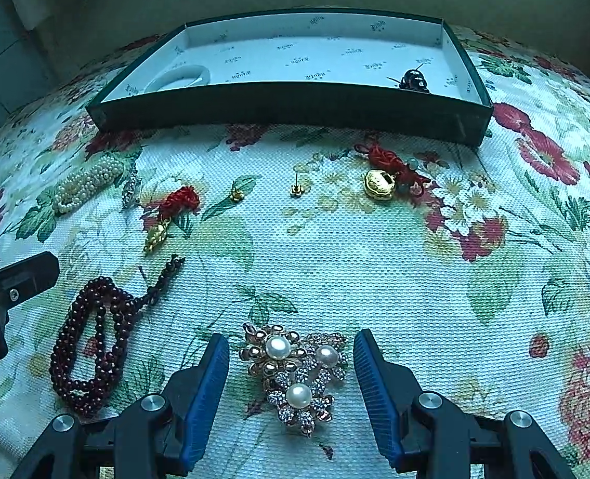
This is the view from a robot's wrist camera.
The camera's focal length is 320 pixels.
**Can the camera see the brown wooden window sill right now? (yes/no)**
No

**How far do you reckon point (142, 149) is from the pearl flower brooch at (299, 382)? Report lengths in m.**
0.215 metres

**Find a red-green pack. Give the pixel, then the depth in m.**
I can't spot any red-green pack.

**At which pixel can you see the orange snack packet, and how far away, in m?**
I'd need a view that shows the orange snack packet, and this one doesn't.

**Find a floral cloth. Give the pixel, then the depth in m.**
(522, 278), 0.135 metres

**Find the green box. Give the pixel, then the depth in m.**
(288, 114), 0.213 metres

